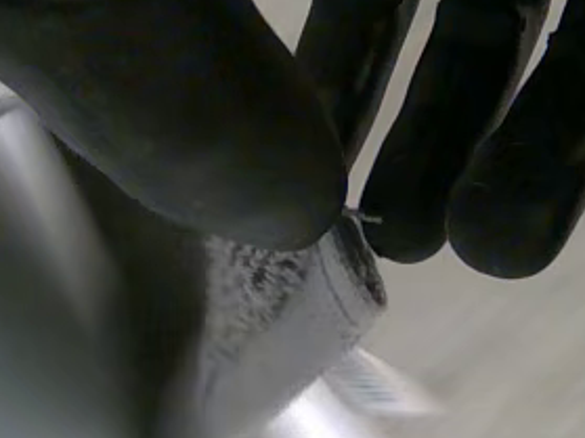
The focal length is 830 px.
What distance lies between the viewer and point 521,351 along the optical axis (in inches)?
22.71

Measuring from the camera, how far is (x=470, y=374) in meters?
0.594

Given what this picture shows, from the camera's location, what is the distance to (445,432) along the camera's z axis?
0.599 metres

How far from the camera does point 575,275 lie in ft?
1.846

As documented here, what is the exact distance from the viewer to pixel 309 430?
0.563 meters

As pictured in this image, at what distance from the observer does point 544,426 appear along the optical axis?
1.841 ft

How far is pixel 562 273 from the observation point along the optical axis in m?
0.567

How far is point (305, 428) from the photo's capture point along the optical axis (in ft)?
1.845

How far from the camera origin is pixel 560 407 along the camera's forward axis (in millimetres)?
557
